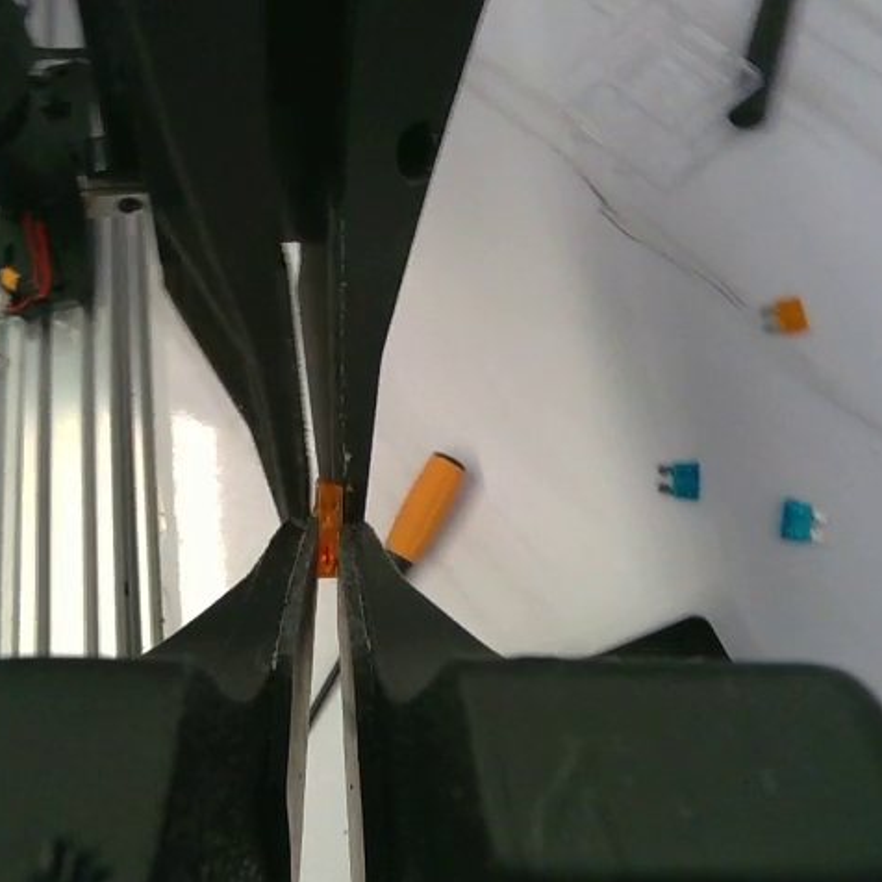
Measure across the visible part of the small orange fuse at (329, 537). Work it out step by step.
True size ≈ 1.9 cm
Edge pixels: (329, 482), (329, 577)
Size in the image = 577 − 482 = 95 px
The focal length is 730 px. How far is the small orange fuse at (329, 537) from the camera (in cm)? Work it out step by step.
Depth = focal length × true size / size in the image = 730 × 1.9 / 95 = 14.6 cm
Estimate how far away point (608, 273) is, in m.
0.400
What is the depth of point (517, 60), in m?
0.458
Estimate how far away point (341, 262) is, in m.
0.133
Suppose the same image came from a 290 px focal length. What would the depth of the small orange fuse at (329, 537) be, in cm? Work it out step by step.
Depth = focal length × true size / size in the image = 290 × 1.9 / 95 = 5.8 cm
